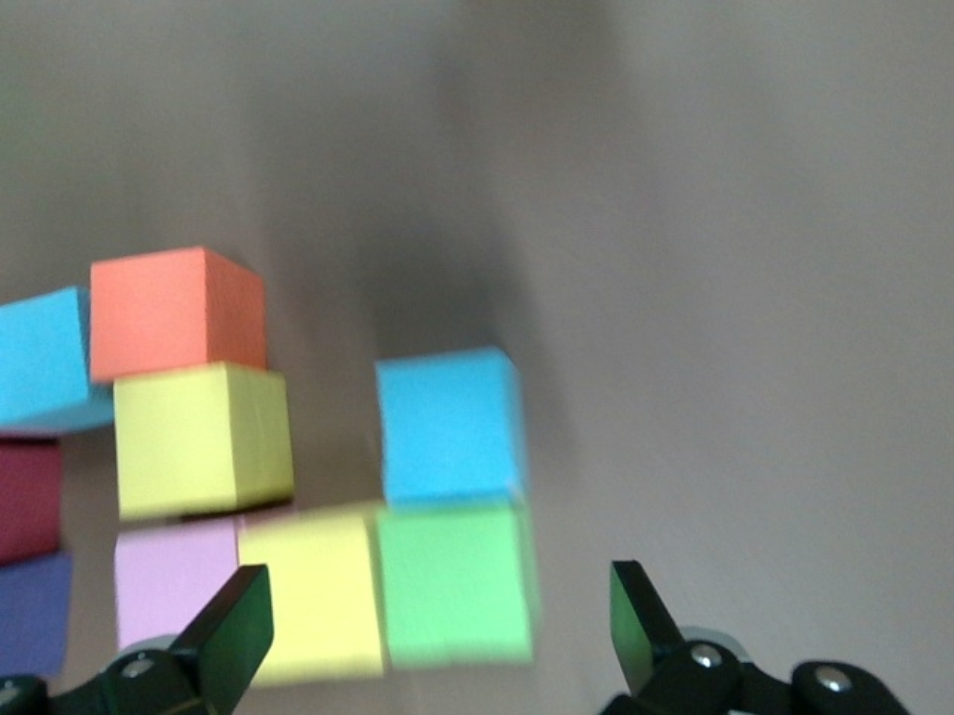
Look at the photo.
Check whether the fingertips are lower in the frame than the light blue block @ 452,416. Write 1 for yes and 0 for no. 1.
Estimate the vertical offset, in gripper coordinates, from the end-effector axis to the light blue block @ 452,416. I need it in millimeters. The gripper should go 26 millimeters up.
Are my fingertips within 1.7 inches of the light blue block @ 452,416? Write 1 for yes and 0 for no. 0
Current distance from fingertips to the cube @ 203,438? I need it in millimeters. 157 millimeters from the fingertips.
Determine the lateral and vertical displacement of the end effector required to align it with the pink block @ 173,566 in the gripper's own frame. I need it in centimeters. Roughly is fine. Move 13 centimeters to the left and 5 centimeters down.
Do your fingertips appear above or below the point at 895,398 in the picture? In the picture, the fingertips are below the point at 895,398.
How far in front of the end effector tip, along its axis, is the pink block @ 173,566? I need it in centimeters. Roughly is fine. About 9 centimeters, forward only.
